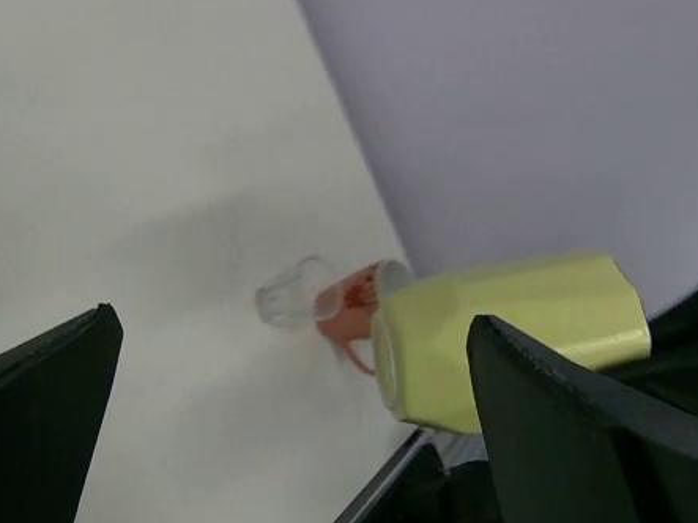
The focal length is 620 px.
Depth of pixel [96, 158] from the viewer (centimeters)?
52.4 centimeters from the camera.
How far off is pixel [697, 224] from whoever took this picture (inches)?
Approximately 28.9 inches.
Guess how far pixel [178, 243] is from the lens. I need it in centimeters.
Its depth is about 57.0 centimeters.
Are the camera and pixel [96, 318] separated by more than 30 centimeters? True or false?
false
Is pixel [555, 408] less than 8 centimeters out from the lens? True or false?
false
